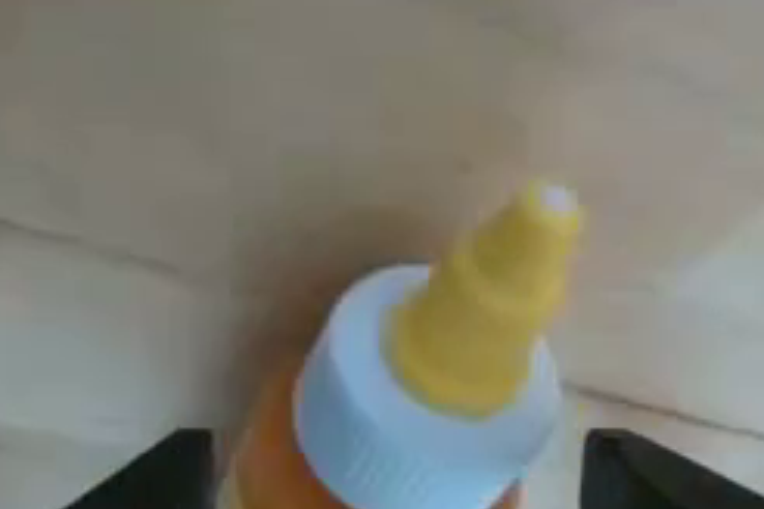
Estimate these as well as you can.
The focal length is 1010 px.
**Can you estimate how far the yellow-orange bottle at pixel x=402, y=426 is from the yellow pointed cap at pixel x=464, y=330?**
Approximately 12 mm.

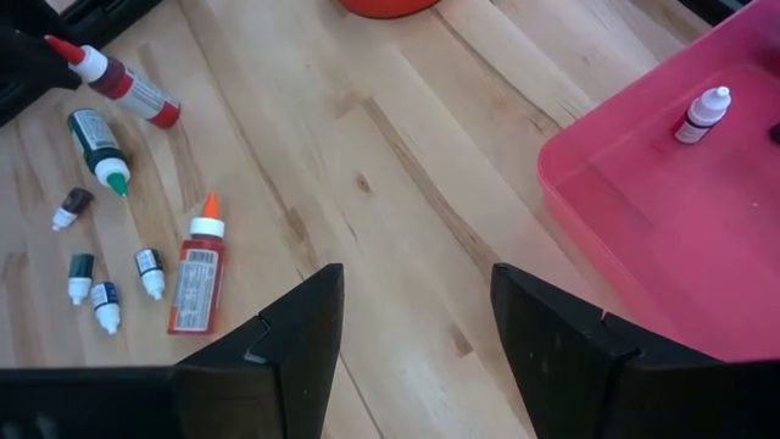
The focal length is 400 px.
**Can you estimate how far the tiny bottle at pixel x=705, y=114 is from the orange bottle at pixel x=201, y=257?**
Approximately 364 mm.

